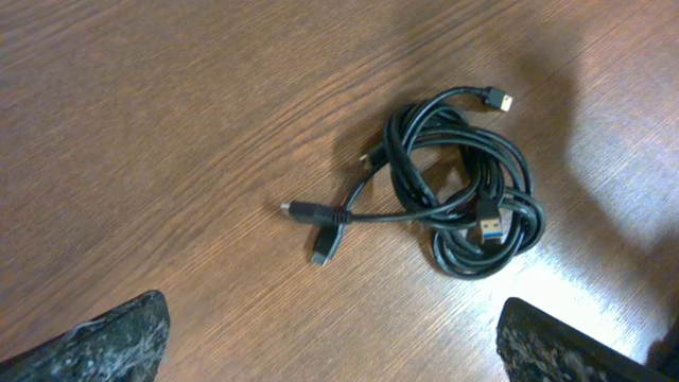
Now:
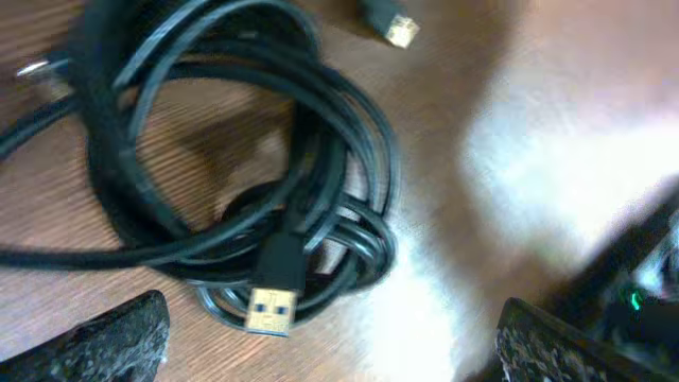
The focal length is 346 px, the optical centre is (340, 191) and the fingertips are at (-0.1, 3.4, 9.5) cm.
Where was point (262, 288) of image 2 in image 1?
[482, 219]
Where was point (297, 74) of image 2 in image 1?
[463, 135]
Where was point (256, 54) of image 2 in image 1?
[442, 132]
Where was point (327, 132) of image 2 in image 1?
[483, 158]
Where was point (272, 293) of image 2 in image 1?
[488, 220]
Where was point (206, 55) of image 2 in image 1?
[422, 137]
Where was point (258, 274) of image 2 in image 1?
[477, 215]
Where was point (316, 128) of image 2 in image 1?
[476, 160]
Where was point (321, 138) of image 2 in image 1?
[481, 162]
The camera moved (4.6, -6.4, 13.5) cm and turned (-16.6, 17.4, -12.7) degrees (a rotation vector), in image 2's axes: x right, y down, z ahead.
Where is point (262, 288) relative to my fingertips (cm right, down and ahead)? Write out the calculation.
In image 1: (482, 219)
Lens distortion: small
With the camera's turn undone = (482, 219) rotated by (16.6, -17.4, 12.7) degrees = (373, 137)
Parallax in y = 137 - 288 = -151 px
Pixels from centre = 137 - 191 = -54 px
Depth = (focal length × move down - pixels from centre × move ahead) / parallax = (346 × (-6.4) - (-54) × 13.5) / (-151) = (-2214.4 - (-729)) / (-151) = -1485.4 / (-151) = 9.8 cm
Right of the camera = (x - centre x) × depth / focal length = (262 - 340) × 9.8 / 346 = -2.2 cm
Down from the camera = (y - centre y) × depth / focal length = (288 - 191) × 9.8 / 346 = 2.7 cm
Offset = (right, down, depth) - fingertips = (-2.2, 2.7, 9.8) - (-0.1, 3.4, 9.5) = (-2.1, -0.7, 0.3) cm
Between the fingers? maybe
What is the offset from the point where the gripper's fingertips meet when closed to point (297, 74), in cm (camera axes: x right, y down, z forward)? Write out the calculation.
In image 1: (463, 135)
Lens distortion: small
With the camera's turn undone = (463, 135) rotated by (16.6, -17.4, 12.7) degrees = (379, 50)
Parallax in x = 379 - 297 = 82 px
Pixels from centre = 379 - 340 = 39 px
Depth = (focal length × move right - pixels from centre × move ahead) / parallax = (346 × 4.6 - 39 × 13.5) / 82 = (1591.6 - 526.5) / 82 = 1065.1 / 82 = 13.0 cm
Right of the camera = (x - centre x) × depth / focal length = (297 - 340) × 13.0 / 346 = -1.6 cm
Down from the camera = (y - centre y) × depth / focal length = (74 - 191) × 13.0 / 346 = -4.4 cm
Offset = (right, down, depth) - fingertips = (-1.6, -4.4, 13.0) - (-0.1, 3.4, 9.5) = (-1.5, -7.8, 3.5) cm
Between the fingers? no
